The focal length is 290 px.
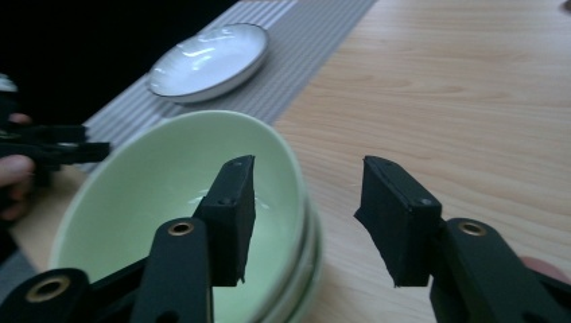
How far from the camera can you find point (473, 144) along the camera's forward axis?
238mm

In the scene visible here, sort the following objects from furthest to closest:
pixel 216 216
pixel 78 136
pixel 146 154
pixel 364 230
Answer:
pixel 78 136 → pixel 364 230 → pixel 146 154 → pixel 216 216

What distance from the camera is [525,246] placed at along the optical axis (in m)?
0.182

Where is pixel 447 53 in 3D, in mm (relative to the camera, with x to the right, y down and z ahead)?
(181, -121, 321)

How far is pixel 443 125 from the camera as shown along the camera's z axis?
258 millimetres

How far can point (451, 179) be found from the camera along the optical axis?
0.736ft

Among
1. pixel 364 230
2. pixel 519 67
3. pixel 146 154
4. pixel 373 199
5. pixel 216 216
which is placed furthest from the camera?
pixel 519 67

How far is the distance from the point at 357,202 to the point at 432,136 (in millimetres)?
93

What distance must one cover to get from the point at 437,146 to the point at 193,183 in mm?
200

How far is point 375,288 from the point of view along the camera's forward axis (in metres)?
0.190

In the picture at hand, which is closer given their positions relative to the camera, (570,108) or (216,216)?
(216,216)

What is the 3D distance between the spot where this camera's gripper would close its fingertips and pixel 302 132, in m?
0.193

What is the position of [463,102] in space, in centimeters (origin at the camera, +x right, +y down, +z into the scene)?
(16.7, -5.5, 26.9)

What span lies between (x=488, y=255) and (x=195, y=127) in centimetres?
16.0

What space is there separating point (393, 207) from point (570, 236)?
180mm

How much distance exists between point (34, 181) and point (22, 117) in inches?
3.36

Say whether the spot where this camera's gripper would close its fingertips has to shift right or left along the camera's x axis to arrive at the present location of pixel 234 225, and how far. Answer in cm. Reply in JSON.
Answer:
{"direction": "left", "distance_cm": 2.1}

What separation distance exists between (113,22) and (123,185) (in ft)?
2.060

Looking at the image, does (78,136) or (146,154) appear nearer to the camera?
(146,154)

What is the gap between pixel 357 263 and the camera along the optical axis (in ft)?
0.666

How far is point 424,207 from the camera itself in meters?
0.073

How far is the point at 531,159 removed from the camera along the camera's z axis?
0.217 meters

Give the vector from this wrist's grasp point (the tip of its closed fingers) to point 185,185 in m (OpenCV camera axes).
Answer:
(-0.075, 0.007, 0.083)

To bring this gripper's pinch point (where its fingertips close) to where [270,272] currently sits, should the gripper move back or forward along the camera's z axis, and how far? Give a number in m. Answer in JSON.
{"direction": "forward", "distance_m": 0.090}

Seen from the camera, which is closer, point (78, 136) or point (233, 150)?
point (233, 150)

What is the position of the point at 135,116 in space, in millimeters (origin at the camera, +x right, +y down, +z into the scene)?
(-213, -66, 417)

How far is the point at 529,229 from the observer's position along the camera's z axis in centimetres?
18.8
